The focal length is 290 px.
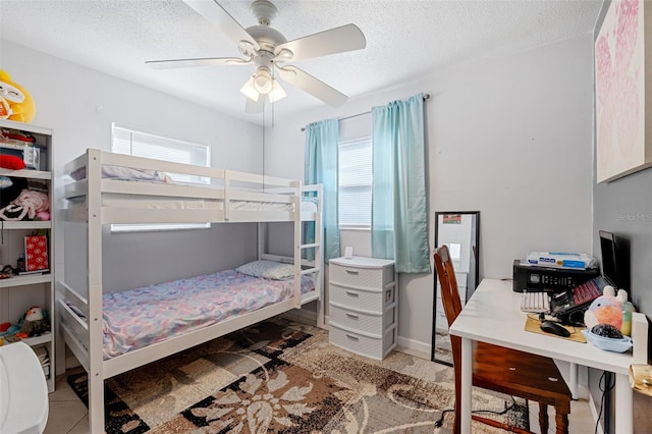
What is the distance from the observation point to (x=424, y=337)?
266 centimetres

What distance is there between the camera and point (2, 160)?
1834mm

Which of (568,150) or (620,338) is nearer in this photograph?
(620,338)

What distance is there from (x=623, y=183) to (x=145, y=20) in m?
2.76

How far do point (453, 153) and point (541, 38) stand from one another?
37.0 inches

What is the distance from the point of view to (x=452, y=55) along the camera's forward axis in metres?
2.27

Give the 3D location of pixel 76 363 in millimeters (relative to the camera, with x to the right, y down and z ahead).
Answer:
(-1991, 1168, 2314)

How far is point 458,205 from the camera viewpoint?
2471 millimetres

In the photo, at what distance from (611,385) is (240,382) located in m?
2.16

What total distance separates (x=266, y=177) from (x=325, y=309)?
1.62 meters

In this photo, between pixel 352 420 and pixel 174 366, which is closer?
pixel 352 420

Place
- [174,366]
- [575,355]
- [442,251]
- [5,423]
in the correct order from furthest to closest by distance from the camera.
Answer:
[174,366] → [442,251] → [575,355] → [5,423]

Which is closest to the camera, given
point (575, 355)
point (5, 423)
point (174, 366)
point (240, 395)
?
point (5, 423)

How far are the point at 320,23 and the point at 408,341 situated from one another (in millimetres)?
2696

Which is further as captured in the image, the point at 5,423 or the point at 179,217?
the point at 179,217

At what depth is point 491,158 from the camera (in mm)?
2320

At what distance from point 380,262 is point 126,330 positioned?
199 centimetres

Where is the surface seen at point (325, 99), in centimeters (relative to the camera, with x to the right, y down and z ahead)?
(0, -81, 200)

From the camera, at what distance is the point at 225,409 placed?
1.84m

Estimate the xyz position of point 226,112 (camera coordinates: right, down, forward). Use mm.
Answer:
(-1198, -1259, 3492)

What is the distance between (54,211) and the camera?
2.10 meters

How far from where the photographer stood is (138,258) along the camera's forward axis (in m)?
2.72

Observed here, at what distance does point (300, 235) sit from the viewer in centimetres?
291
